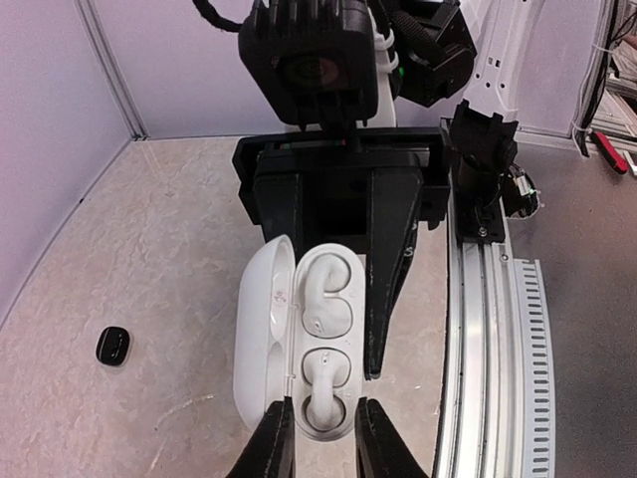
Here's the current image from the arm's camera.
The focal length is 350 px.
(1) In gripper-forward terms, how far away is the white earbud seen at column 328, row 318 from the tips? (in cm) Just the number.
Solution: 2.3
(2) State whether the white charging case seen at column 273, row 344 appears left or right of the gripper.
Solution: left
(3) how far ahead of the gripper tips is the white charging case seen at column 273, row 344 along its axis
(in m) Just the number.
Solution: 0.011
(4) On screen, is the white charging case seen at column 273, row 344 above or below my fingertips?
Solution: above
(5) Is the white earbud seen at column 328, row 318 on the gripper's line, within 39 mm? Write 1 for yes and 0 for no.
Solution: 1
